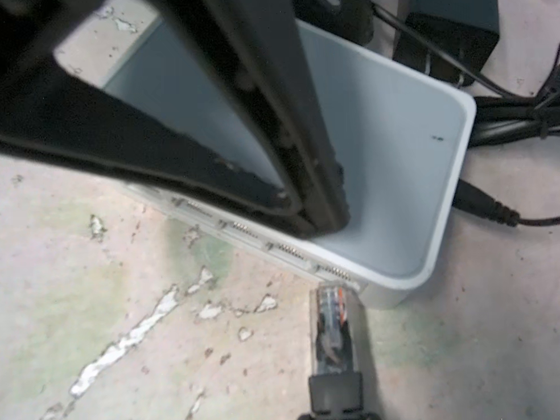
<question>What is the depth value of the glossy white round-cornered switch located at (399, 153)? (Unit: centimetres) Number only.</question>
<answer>10.9</answer>
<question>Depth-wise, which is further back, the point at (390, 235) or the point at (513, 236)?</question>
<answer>point at (513, 236)</answer>
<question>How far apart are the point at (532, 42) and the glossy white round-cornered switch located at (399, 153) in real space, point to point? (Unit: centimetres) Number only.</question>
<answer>11.4</answer>
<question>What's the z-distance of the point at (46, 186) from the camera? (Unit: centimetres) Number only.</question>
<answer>12.9</answer>
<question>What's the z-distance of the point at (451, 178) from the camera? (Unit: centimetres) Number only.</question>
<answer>10.4</answer>
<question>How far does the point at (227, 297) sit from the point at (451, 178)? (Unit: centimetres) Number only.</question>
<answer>7.2</answer>
